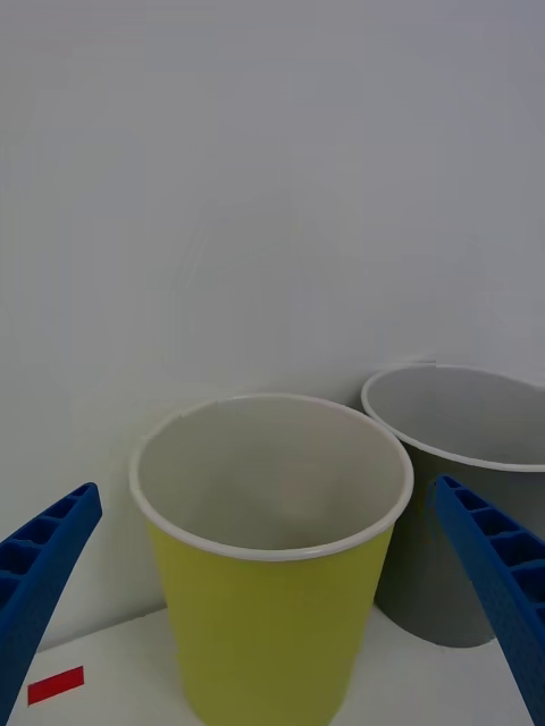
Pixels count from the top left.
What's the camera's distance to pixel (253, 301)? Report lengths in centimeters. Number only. 40.1
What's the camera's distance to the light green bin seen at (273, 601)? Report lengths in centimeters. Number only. 26.9
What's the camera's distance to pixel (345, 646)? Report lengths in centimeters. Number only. 32.9
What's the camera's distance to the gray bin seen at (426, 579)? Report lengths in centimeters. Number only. 41.9
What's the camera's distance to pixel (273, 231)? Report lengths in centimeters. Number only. 38.7
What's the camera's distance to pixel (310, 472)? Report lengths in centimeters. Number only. 42.1
